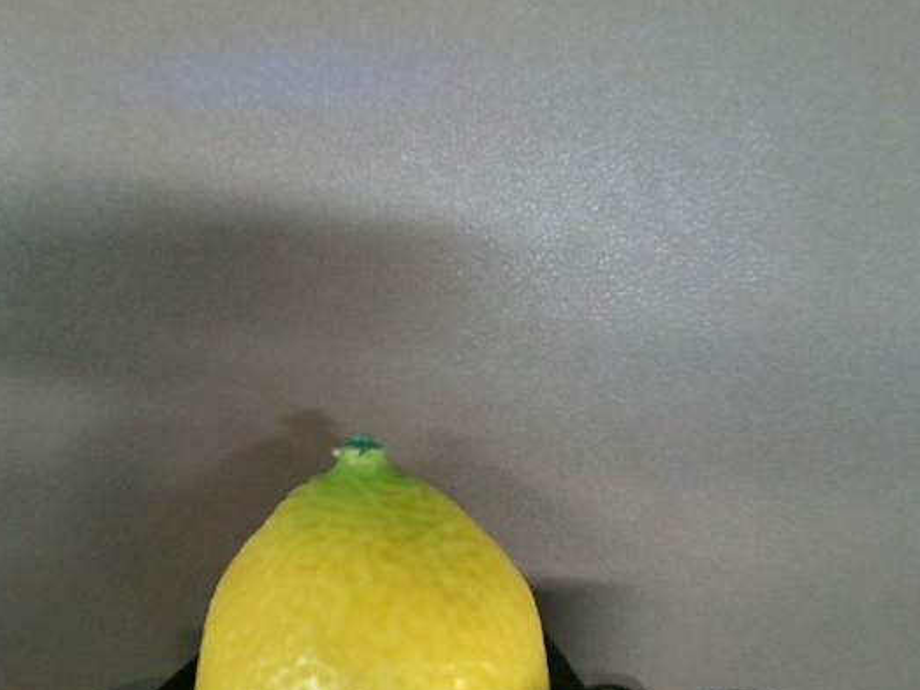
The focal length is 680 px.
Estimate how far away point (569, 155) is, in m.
0.131
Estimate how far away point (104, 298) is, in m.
0.130
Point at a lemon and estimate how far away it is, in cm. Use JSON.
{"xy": [372, 657], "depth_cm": 9.5}
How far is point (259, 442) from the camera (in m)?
0.138
